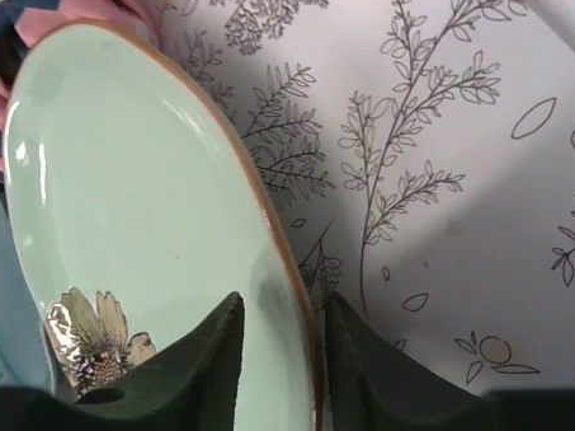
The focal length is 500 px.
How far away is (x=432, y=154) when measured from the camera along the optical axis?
0.12 metres

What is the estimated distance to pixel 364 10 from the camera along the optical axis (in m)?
0.13

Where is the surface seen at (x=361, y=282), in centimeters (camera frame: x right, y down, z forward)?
(2.2, 2.0, 14.7)

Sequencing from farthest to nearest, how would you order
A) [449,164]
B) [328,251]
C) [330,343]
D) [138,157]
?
[138,157], [328,251], [449,164], [330,343]

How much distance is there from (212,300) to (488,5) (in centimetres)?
12.3

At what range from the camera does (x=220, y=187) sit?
0.512ft

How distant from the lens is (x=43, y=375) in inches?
13.12

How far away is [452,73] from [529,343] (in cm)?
6.6

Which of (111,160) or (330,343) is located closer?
(330,343)

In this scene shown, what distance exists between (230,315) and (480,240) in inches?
2.47

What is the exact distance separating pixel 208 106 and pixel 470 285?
84 mm

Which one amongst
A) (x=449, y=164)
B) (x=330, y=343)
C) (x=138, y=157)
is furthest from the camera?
(x=138, y=157)

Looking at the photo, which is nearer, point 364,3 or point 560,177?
point 560,177

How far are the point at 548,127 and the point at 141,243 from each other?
0.15 m

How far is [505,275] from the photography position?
0.12 meters

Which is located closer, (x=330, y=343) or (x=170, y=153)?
(x=330, y=343)

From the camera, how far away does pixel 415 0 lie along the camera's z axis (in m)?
0.12

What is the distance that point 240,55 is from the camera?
161 millimetres

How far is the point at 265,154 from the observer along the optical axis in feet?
0.53

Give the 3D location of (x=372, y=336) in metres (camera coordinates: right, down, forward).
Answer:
(0.018, 0.025, 0.102)

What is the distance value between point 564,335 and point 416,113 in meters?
0.06

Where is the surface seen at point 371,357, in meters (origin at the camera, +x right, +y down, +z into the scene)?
(0.015, 0.026, 0.091)

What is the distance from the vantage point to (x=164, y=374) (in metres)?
0.08
